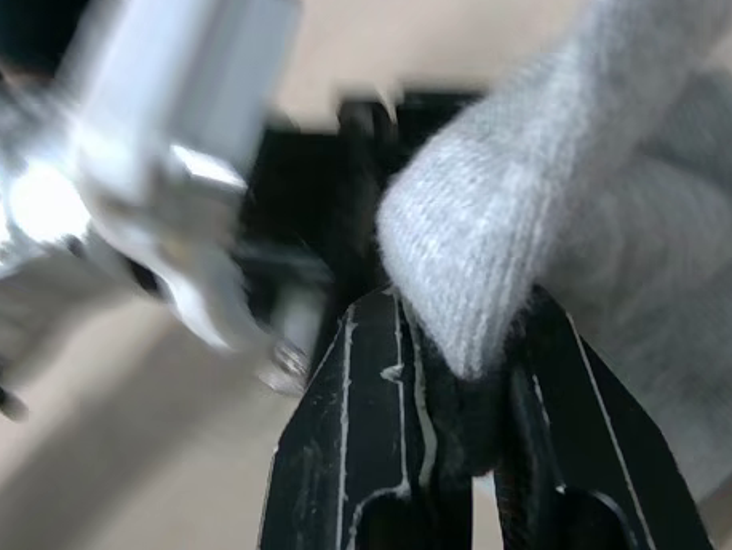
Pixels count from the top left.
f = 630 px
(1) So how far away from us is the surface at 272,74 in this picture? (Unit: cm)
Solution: Looks like 11.4 centimeters.
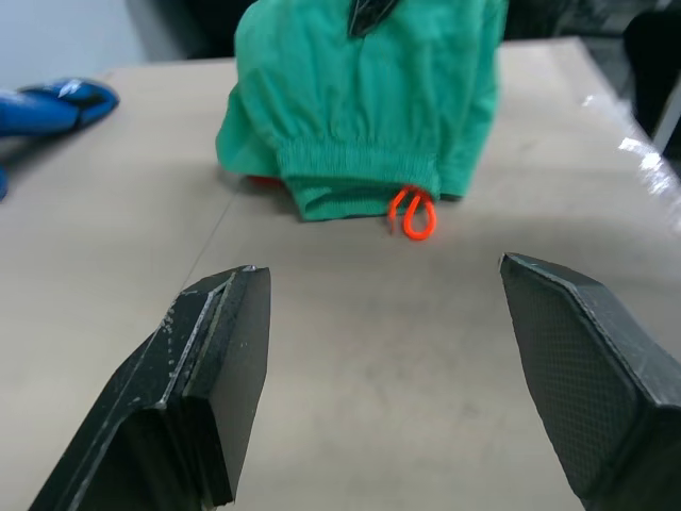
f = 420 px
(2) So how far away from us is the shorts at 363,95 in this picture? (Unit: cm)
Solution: Looks like 32.6 centimeters.
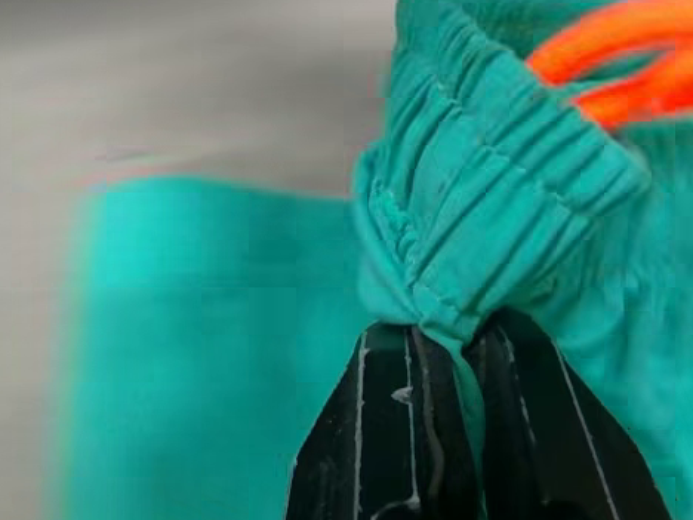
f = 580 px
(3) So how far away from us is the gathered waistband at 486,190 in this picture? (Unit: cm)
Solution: Looks like 7.4 centimeters.
